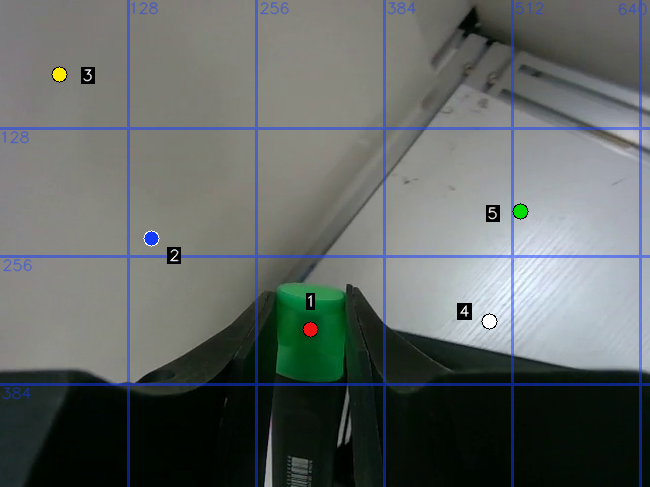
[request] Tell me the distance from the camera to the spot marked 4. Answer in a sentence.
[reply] From the viewpoint of this photo, the spot marked 4 is 33.2cm away.
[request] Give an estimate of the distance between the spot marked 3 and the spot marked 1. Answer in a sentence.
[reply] From the spot marked 3 to the spot marked 1 it is 18.4cm.
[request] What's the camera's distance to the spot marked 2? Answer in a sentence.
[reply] The camera is separated from the spot marked 2 by 29.6cm.
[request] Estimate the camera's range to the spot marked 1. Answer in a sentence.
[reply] Judging by eye, the spot marked 1 is 13.0cm from the camera.
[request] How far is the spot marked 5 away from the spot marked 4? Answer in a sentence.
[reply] The vector from the spot marked 5 to the spot marked 4 has a length of 9.8cm.
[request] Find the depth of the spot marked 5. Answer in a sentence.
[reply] The estimated depth of the spot marked 5 from the camera is 34.4cm.
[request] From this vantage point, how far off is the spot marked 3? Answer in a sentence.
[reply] The picture puts the spot marked 3 at a depth of 19.8cm.
